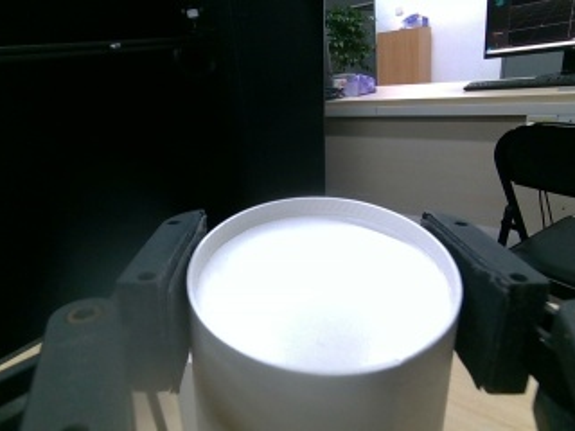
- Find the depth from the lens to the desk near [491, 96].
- 1.34 meters
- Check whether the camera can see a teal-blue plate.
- Nope
